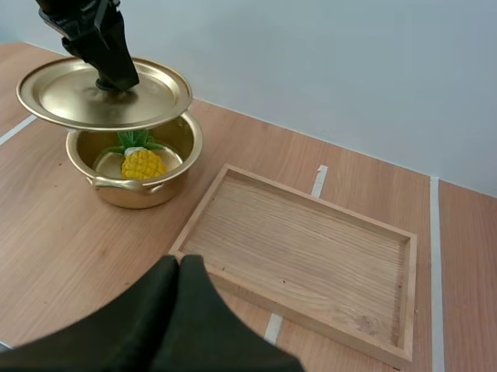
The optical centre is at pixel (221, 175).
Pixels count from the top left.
How many centimeters is the pineapple from the camera along each axis? The axes are x right, y down, z forward; give signed x, y, z.
Answer:
(-9.6, -1.5, 43.0)
